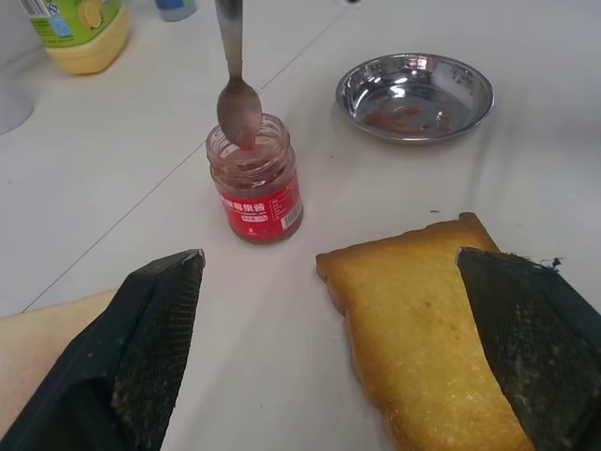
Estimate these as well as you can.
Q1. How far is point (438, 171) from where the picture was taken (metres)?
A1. about 0.304 meters

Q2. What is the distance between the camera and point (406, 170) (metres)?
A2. about 0.307 meters

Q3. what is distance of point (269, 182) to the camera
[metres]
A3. about 0.229 meters

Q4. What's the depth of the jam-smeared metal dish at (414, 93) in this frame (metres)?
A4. about 0.369 meters

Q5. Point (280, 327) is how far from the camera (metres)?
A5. about 0.231 meters

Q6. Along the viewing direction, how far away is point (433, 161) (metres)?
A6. about 0.312 meters

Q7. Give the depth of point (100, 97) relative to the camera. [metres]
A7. about 0.437 meters

